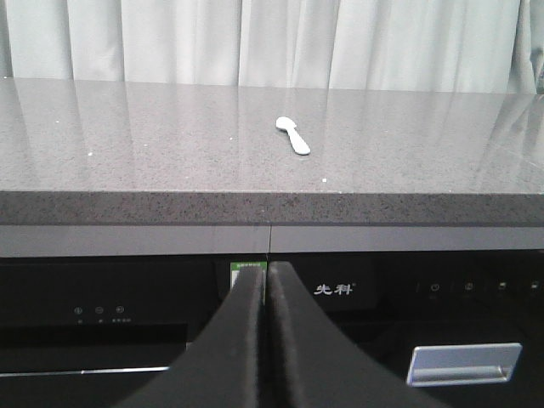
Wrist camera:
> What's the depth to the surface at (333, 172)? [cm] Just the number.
52.7
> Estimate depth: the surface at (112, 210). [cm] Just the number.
45.6
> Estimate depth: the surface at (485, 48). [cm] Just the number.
106.9
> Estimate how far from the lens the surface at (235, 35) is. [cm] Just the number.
100.3
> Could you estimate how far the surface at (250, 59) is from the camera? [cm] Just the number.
101.6
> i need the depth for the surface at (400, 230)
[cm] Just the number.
51.2
